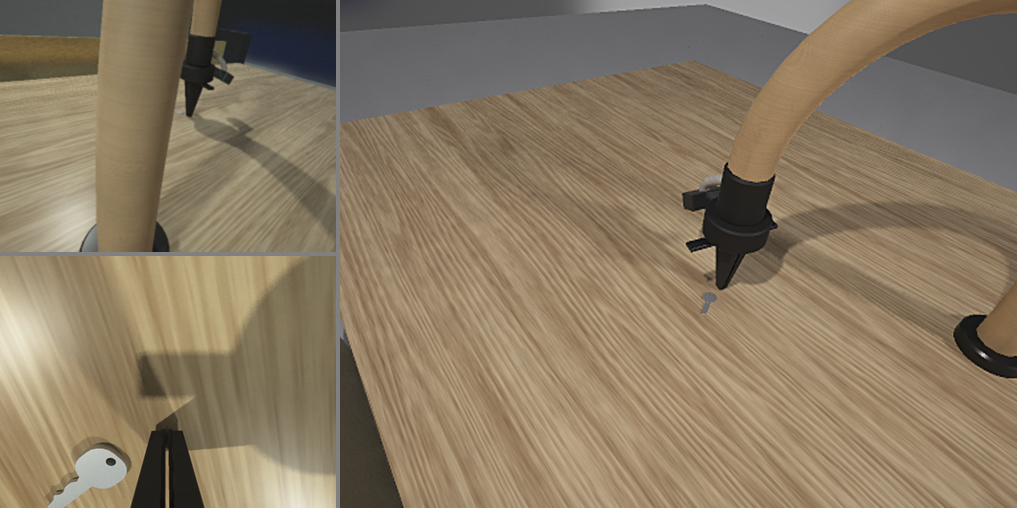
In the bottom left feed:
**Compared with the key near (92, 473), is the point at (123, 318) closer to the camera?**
Yes.

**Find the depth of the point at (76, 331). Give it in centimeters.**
About 9.7 centimeters.

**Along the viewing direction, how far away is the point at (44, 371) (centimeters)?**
About 10.3 centimeters.

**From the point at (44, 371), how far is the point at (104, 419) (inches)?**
About 1.1 inches.

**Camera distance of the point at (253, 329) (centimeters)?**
About 9.7 centimeters.

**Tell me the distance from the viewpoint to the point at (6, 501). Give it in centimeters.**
About 12.9 centimeters.

